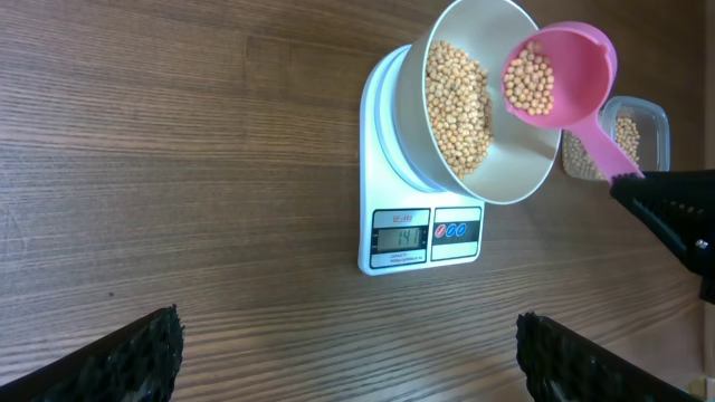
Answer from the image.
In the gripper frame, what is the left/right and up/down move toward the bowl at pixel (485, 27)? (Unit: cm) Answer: 11.2 right and 7.1 up
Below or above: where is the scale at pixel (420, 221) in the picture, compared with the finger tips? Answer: above
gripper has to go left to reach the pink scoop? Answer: no
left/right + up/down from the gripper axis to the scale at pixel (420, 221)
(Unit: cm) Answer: 6.0 right and 9.9 down
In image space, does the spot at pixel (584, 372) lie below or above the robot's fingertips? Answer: below
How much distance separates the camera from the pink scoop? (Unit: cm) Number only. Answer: 24.2
